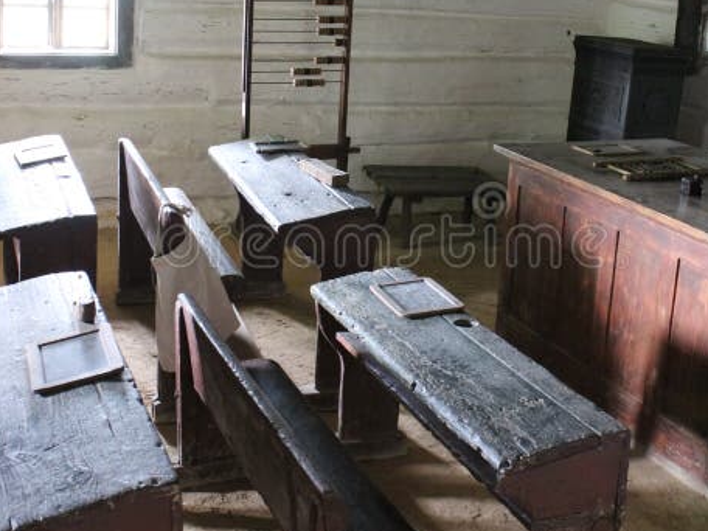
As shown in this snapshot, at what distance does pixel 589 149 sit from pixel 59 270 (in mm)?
2528

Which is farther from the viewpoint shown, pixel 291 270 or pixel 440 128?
pixel 440 128

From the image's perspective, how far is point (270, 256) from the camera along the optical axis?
247 inches

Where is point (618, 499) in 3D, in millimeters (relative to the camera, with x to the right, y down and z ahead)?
(767, 676, 3272)

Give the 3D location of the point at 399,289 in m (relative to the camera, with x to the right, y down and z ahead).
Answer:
(0.17, 0.09, 4.27)

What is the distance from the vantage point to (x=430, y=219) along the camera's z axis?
26.5 ft

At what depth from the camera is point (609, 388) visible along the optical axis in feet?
16.1

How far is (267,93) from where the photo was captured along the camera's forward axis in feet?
24.4

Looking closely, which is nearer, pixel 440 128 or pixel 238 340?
pixel 238 340

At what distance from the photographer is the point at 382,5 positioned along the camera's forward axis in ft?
24.8

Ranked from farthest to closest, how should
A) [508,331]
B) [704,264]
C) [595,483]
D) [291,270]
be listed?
1. [291,270]
2. [508,331]
3. [704,264]
4. [595,483]

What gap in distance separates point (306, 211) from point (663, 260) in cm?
150

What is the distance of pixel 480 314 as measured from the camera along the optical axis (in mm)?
6134

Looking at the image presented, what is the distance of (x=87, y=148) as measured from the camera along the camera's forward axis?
23.4 ft

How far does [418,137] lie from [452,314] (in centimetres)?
404

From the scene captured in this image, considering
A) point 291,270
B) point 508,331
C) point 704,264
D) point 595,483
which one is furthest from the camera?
point 291,270

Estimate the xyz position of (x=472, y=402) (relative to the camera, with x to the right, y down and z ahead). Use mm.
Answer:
(357, 412, 3394)

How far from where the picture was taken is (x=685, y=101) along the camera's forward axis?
747cm

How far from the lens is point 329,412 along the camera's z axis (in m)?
4.98

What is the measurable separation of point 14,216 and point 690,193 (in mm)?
2898

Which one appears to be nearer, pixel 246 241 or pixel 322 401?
pixel 322 401

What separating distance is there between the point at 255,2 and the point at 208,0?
325 mm

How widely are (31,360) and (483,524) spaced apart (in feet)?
5.69
